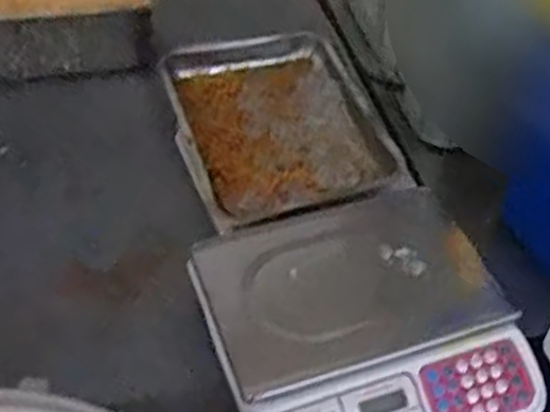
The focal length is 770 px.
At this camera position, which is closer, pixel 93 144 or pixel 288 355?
pixel 288 355

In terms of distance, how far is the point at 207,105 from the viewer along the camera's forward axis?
48.71 inches

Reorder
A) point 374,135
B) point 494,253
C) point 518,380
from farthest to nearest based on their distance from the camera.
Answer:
point 374,135, point 494,253, point 518,380

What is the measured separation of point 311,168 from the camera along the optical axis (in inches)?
45.64

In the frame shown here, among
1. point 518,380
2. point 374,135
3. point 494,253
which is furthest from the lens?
point 374,135

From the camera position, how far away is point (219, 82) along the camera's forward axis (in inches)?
50.18

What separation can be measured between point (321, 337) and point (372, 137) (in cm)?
39.6

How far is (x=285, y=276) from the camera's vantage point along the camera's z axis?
894mm

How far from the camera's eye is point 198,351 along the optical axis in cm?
96.0

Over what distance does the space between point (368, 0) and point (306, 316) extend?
66.9 centimetres

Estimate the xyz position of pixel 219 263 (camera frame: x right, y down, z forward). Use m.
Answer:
(-0.063, 0.066, 0.891)

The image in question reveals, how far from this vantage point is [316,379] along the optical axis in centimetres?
80.4

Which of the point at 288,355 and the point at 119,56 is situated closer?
the point at 288,355

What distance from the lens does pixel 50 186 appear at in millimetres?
1502

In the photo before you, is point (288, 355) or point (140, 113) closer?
point (288, 355)

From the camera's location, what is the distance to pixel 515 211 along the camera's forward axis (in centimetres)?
99.7

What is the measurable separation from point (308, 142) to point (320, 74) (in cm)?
14.7

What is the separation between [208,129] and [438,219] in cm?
38.6

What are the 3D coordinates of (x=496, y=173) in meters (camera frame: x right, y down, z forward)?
(0.295, -0.044, 1.011)

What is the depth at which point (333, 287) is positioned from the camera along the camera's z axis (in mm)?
904

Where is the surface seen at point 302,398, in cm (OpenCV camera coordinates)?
(2.9, 19.9, 79.2)

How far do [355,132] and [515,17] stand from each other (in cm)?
30.4

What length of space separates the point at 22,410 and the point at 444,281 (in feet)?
1.873
